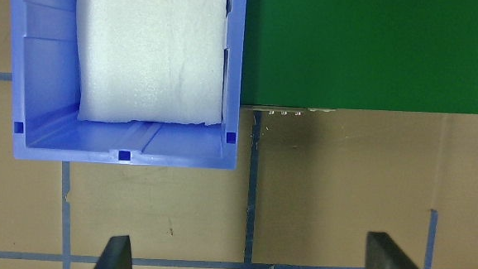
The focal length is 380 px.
Input: Estimate the vertical offset, in the gripper frame, from the end-effector axis to the green conveyor belt at (342, 36).
Output: Up: 10.2 centimetres
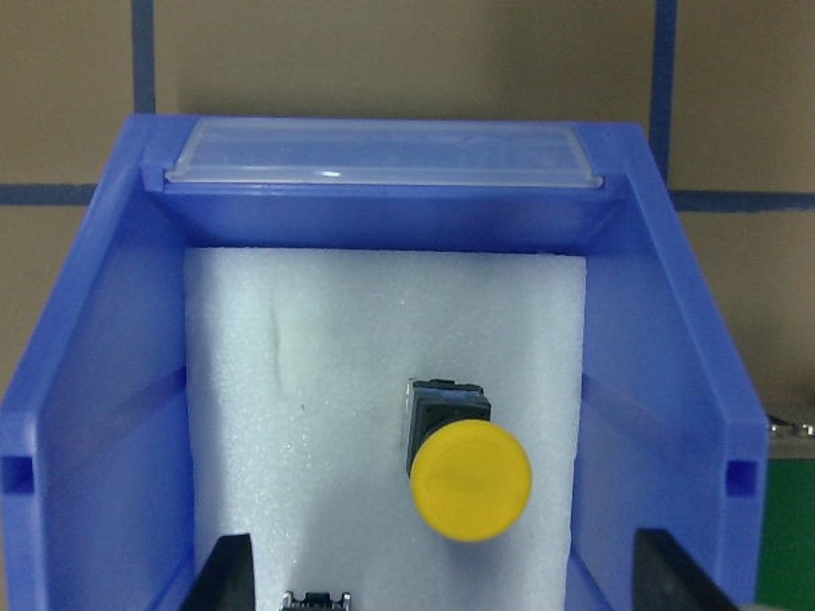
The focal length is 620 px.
Input: Estimate the vertical offset, in the gripper frame, from the end-effector axis to the yellow cap at (471, 474).
Output: Up: 0.6 centimetres
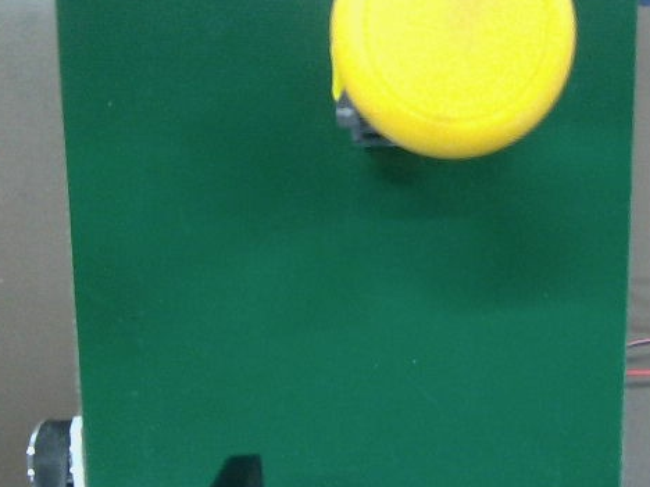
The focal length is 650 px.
Input: Estimate the vertical offset, in the gripper frame, from the end-effector axis to the yellow cap at (452, 21).
Output: Up: 10.0 centimetres
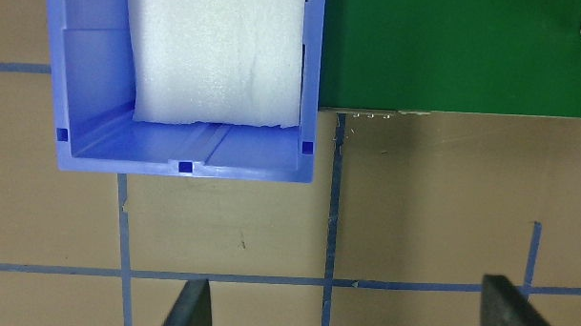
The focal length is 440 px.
Input: Estimate the vertical offset, in the gripper frame, from the end-effector axis to the green conveyor belt at (440, 25).
Output: Up: 12.3 centimetres
